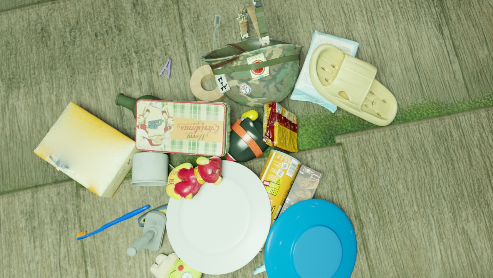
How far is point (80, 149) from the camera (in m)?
0.779
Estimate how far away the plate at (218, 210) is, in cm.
75.8
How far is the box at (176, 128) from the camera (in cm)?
76.0
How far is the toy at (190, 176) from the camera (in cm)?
75.5
